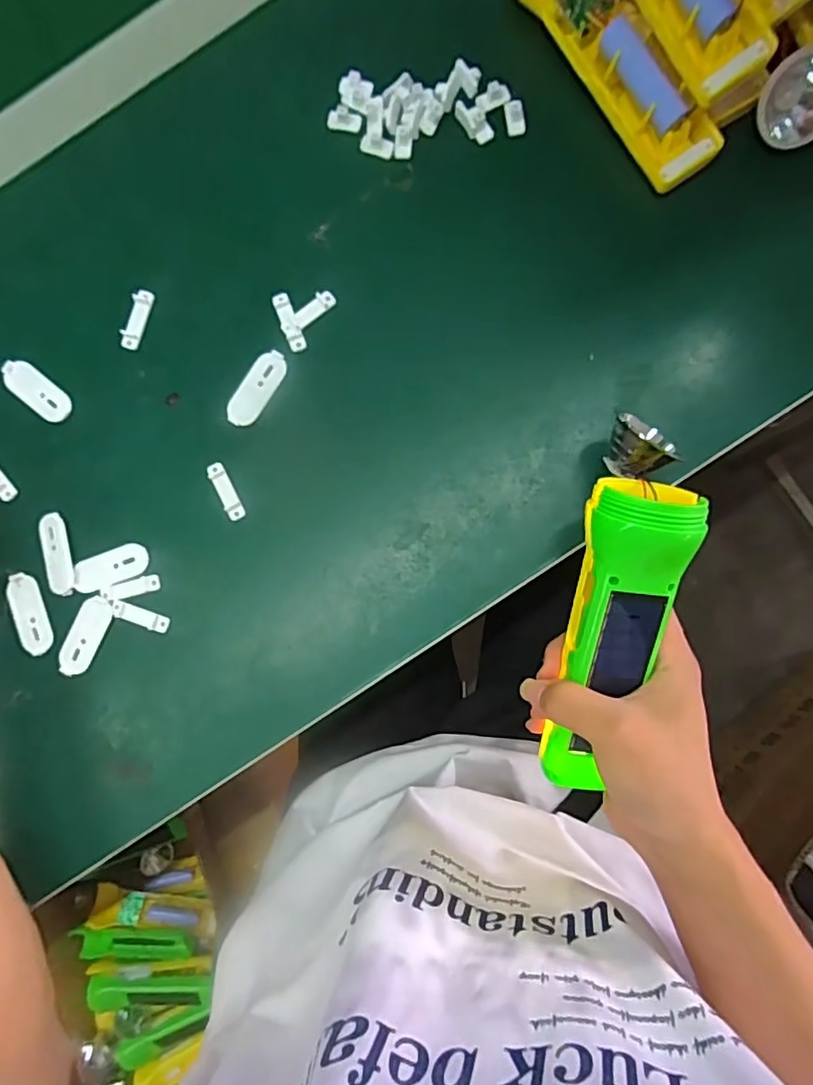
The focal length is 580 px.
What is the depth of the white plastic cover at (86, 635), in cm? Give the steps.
Opposite edges: (103, 597), (65, 676)
Physical size ≈ 5.2 cm
Apparent size = √((103 - 65)² + (676 - 597)²) = 88 px
Distance from the camera = focal length · physical size / apparent size = 580 · 5.2 / 88 = 34.3 cm
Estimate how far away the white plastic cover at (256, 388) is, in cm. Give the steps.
Opposite edges: (281, 353), (233, 425)
Physical size ≈ 5.3 cm
Apparent size = √((281 - 233)² + (425 - 353)²) = 87 px
Distance from the camera = focal length · physical size / apparent size = 580 · 5.3 / 87 = 35.3 cm
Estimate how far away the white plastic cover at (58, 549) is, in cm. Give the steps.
Opposite edges: (49, 513), (64, 596)
Physical size ≈ 5.1 cm
Apparent size = √((64 - 49)² + (596 - 513)²) = 84 px
Distance from the camera = focal length · physical size / apparent size = 580 · 5.1 / 84 = 35.2 cm
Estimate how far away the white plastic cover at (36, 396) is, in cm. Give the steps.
Opposite edges: (3, 364), (68, 418)
Physical size ≈ 5.2 cm
Apparent size = √((68 - 3)² + (418 - 364)²) = 85 px
Distance from the camera = focal length · physical size / apparent size = 580 · 5.2 / 85 = 35.5 cm
